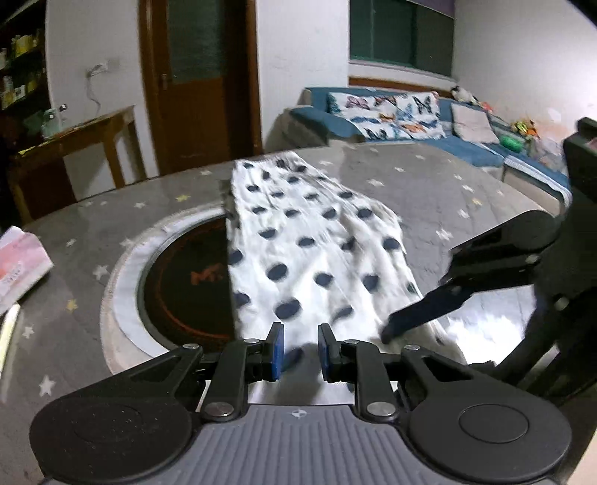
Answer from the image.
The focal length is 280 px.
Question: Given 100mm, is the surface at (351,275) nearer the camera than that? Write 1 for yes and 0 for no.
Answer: 0

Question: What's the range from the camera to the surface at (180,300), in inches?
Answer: 10

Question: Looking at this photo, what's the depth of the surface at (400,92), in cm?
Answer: 210

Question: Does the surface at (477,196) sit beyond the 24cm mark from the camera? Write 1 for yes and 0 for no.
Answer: 1

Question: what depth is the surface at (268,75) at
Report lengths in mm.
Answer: 1798

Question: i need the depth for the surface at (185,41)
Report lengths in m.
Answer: 1.56

